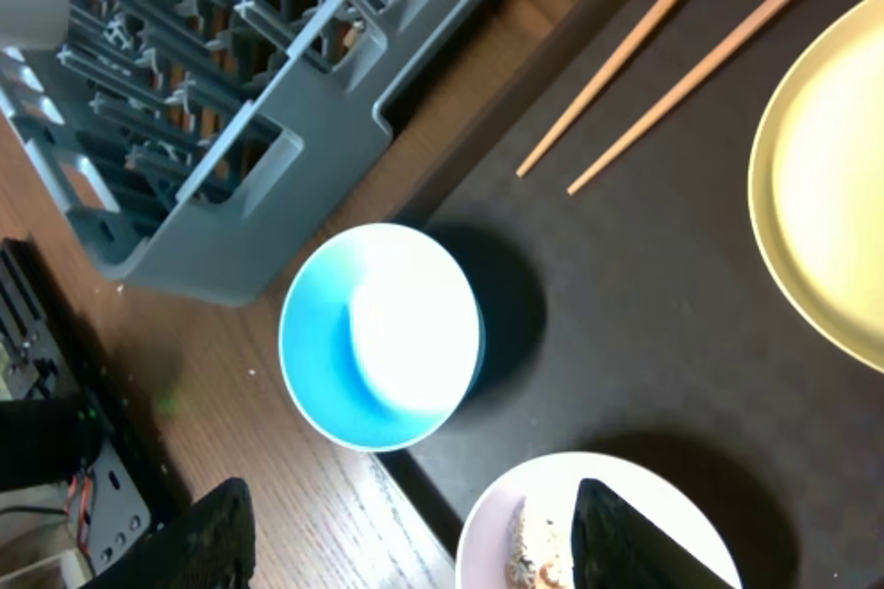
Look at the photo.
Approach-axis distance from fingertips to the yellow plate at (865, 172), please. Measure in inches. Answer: 7.4 inches
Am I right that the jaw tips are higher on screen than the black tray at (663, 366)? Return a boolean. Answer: false
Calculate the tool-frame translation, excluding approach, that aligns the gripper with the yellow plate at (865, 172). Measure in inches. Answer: right by 8.0 inches, then up by 1.0 inches
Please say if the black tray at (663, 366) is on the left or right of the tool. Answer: right
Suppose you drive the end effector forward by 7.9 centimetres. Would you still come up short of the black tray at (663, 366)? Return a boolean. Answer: true
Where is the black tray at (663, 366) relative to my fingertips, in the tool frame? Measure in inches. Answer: right by 5.0 inches, then down by 2.7 inches, then forward by 7.1 inches
